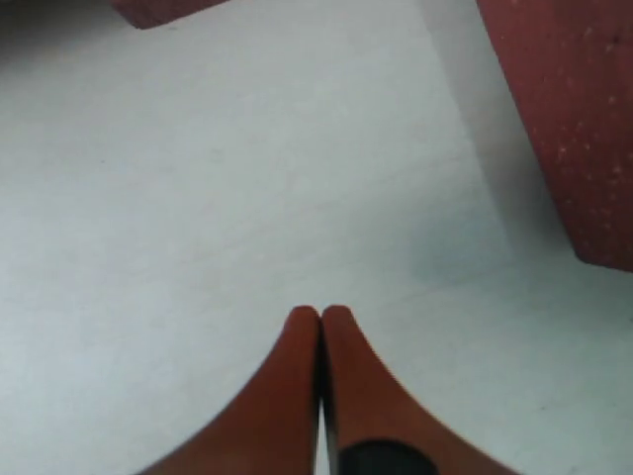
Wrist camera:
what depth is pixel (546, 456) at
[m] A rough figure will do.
approximately 0.18m
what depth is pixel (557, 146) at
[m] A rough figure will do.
approximately 0.15m
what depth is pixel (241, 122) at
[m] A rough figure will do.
approximately 0.17m
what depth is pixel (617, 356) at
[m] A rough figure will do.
approximately 0.18m
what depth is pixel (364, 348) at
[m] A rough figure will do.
approximately 0.09m
